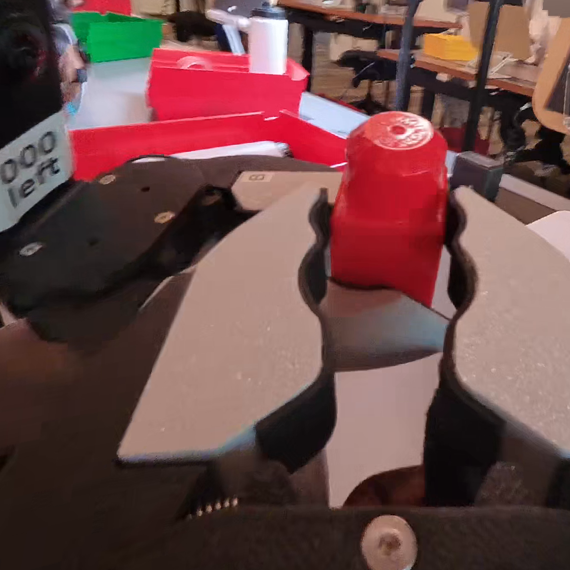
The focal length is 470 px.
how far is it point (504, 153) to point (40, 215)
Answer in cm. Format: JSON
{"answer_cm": 293.9}
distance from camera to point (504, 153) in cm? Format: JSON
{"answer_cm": 262.5}
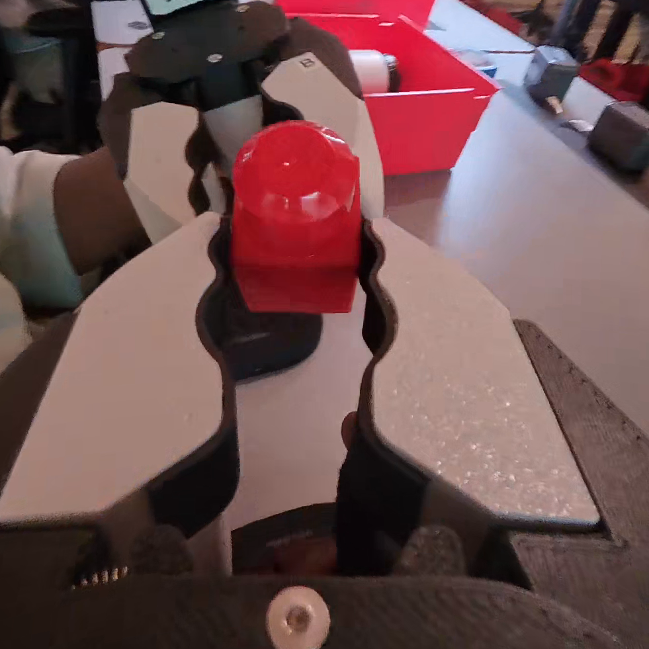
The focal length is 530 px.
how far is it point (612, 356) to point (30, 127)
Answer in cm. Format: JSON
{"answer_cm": 112.4}
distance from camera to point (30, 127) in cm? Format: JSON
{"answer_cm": 103.9}
